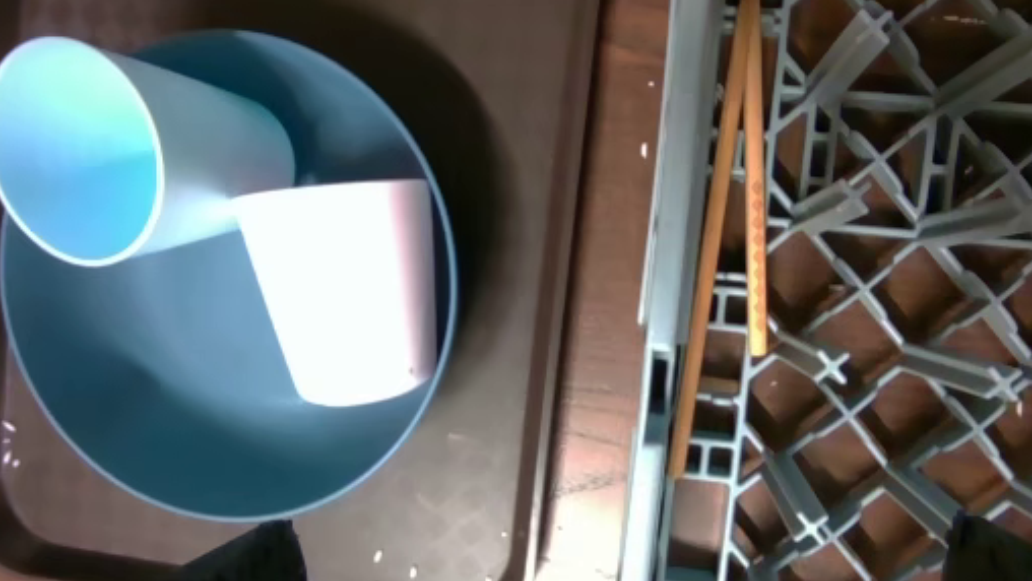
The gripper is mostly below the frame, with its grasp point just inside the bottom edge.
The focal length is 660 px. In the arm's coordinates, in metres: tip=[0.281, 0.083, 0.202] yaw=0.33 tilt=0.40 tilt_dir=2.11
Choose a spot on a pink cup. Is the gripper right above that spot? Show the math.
Pink cup: pixel (342, 293)
Going straight down, the gripper lands at: (641, 431)
Offset right in the picture ~ -0.113 m
Offset up in the picture ~ 0.043 m
Picture right, in the arm's axes = (cos(yaw), sin(yaw)) = (cos(0.33), sin(0.33)) = (0.946, 0.324)
Picture up, in the arm's axes = (-sin(yaw), cos(yaw)) = (-0.324, 0.946)
Move = offset right * picture right + offset up * picture up = -0.113 * (0.946, 0.324) + 0.043 * (-0.324, 0.946) = (-0.121, 0.004) m
Goal = tip + move = (0.281, 0.083) + (-0.121, 0.004) = (0.160, 0.087) m
Distance to move = sqrt((-0.121)**2 + 0.004**2) = 0.121 m
Lined up (within 0.02 m)? 0.121 >= 0.02, so no
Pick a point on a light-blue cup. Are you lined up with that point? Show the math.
Light-blue cup: pixel (86, 122)
Going straight down, the gripper lands at: (641, 431)
Offset right in the picture ~ -0.218 m
Offset up in the picture ~ 0.108 m
Picture right, in the arm's axes = (cos(yaw), sin(yaw)) = (cos(0.33), sin(0.33)) = (0.946, 0.324)
Picture up, in the arm's axes = (-sin(yaw), cos(yaw)) = (-0.324, 0.946)
Move = offset right * picture right + offset up * picture up = -0.218 * (0.946, 0.324) + 0.108 * (-0.324, 0.946) = (-0.241, 0.032) m
Goal = tip + move = (0.281, 0.083) + (-0.241, 0.032) = (0.040, 0.115) m
Distance to move = sqrt((-0.241)**2 + 0.032**2) = 0.243 m
Lined up (within 0.02 m)? 0.243 >= 0.02, so no
